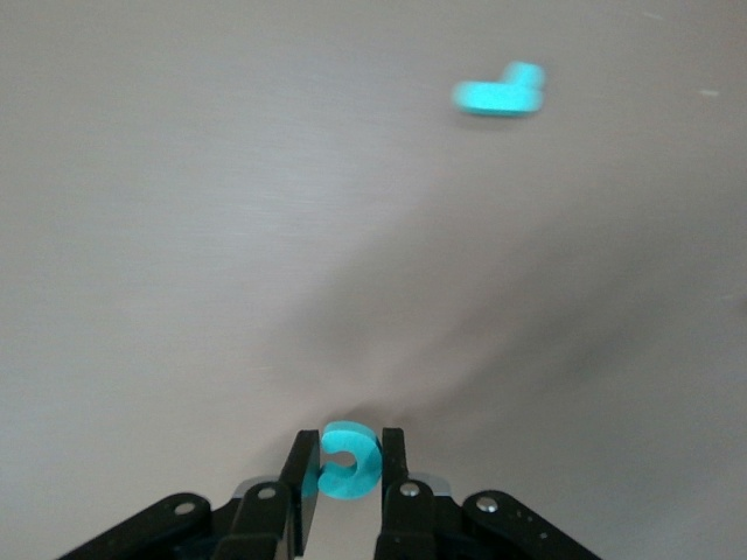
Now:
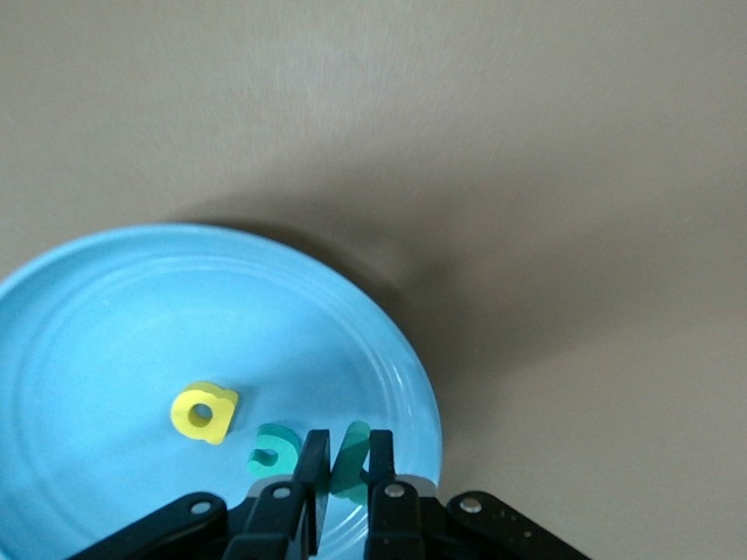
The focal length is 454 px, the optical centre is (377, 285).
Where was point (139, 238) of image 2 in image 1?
out of view
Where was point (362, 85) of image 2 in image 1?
out of view
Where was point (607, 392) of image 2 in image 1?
[51, 492]
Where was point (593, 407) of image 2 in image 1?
[44, 513]
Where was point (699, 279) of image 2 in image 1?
[83, 347]
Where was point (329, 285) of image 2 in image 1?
out of view
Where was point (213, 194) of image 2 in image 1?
out of view
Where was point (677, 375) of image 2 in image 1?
[118, 456]
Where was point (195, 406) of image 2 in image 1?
out of view
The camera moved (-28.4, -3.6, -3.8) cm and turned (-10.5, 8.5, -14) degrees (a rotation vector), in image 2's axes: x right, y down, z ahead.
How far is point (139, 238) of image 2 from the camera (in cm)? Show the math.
In image 1: out of view, so can't triangulate
Estimated depth ≈ 15.9 cm
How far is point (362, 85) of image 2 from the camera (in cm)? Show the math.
In image 1: out of view, so can't triangulate
Estimated depth ≈ 16.8 cm
